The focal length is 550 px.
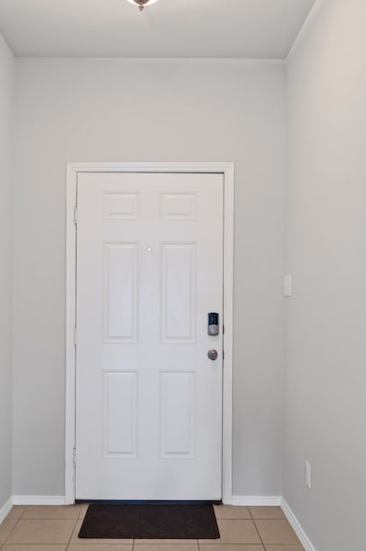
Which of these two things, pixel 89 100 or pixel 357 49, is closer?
pixel 357 49

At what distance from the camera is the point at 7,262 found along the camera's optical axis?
3.05 m

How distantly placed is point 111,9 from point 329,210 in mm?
1393

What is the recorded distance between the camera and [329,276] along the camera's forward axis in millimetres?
2426

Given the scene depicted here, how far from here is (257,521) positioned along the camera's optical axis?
9.73ft

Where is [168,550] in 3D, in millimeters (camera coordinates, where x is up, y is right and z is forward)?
(-1323, -72, 2594)

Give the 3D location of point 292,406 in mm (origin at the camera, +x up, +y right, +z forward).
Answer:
(-713, 596, 3009)

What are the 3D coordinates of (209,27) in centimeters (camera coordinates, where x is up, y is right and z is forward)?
(125, 13, 289)

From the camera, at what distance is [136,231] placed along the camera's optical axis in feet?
10.7

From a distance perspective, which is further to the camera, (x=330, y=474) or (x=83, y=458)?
(x=83, y=458)

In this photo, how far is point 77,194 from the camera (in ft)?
10.6

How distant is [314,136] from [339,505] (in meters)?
1.67

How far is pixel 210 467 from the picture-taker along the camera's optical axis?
3194 mm

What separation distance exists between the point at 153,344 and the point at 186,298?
33cm

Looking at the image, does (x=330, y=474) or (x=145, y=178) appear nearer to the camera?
(x=330, y=474)

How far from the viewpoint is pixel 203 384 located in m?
3.22

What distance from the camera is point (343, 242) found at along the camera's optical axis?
7.44 feet

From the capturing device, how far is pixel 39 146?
3230mm

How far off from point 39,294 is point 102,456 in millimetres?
1014

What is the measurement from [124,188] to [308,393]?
1.54m

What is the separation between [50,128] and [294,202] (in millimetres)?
1457
